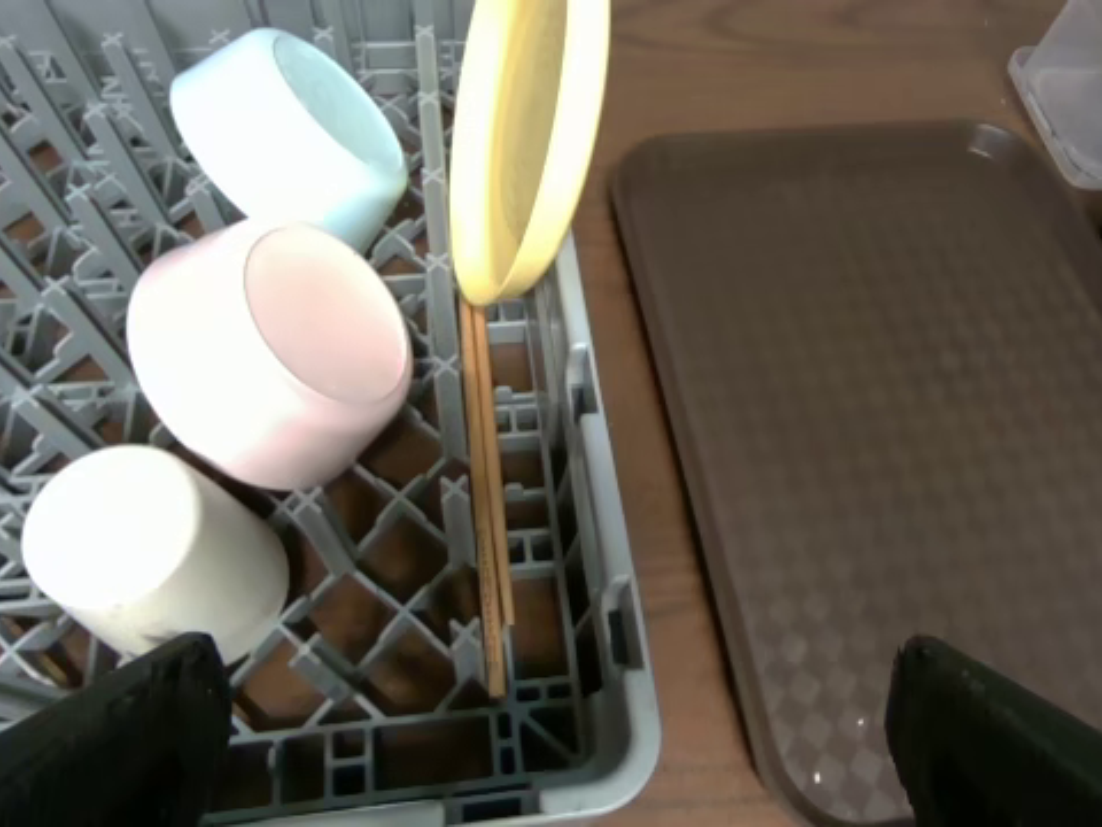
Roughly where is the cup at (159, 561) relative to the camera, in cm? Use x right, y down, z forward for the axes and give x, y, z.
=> (-12.8, 4.8, 24.2)
